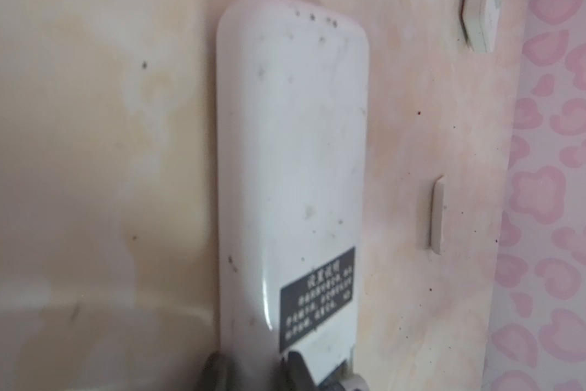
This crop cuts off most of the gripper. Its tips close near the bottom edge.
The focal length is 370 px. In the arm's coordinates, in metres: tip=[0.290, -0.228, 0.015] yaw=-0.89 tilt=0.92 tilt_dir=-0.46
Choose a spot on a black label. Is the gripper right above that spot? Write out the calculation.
Black label: pixel (315, 297)
Spot straight below the gripper: (248, 376)
Error right in the picture: about 0.018 m
Error up in the picture: about 0.016 m
Picture right, in the arm's axes = (cos(yaw), sin(yaw)) = (cos(-0.89), sin(-0.89)) = (0.629, -0.777)
Picture up, in the arm's axes = (-sin(yaw), cos(yaw)) = (0.777, 0.629)
Move = error right * picture right + error up * picture up = 0.018 * (0.629, -0.777) + 0.016 * (0.777, 0.629) = (0.024, -0.004) m
Target = tip + move = (0.290, -0.228) + (0.024, -0.004) = (0.314, -0.232) m
Length of the move = sqrt(0.024^2 + (-0.004)^2) = 0.024 m
Lined up (within 0.02 m)? 0.024 >= 0.02, so no
